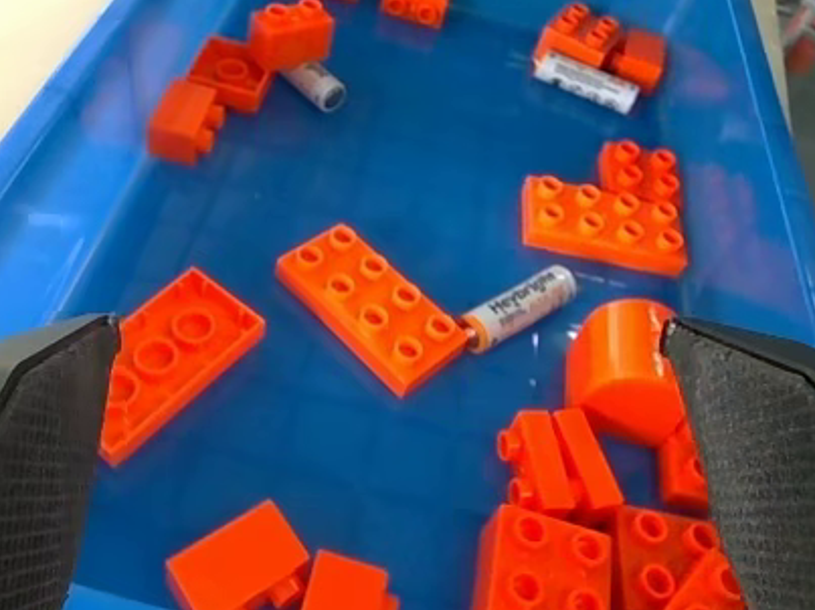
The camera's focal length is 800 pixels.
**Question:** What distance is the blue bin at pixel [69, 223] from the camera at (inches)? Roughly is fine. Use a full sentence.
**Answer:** Looking through the camera, the blue bin at pixel [69, 223] is about 9 in away.

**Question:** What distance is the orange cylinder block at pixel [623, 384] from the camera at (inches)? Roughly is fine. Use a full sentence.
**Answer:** Looking through the camera, the orange cylinder block at pixel [623, 384] is about 9 in away.

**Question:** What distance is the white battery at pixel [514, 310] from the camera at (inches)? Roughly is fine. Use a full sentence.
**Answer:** Looking through the camera, the white battery at pixel [514, 310] is about 10 in away.

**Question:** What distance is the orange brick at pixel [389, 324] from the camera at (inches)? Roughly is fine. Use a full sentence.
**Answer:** Looking through the camera, the orange brick at pixel [389, 324] is about 10 in away.

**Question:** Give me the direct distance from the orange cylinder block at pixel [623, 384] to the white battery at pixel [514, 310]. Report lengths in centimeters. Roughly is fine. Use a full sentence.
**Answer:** From the orange cylinder block at pixel [623, 384] to the white battery at pixel [514, 310] it is 5 cm.

